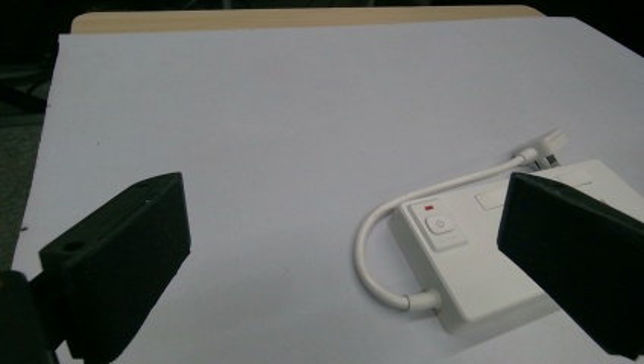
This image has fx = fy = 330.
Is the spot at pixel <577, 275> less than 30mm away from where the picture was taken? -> nope
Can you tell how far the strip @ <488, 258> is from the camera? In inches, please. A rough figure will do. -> 8in
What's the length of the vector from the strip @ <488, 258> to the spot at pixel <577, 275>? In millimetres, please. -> 153mm
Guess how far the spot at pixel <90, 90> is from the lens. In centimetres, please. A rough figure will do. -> 30cm
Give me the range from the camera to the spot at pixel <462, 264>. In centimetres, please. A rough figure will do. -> 21cm
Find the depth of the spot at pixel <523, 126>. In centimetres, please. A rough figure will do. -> 35cm
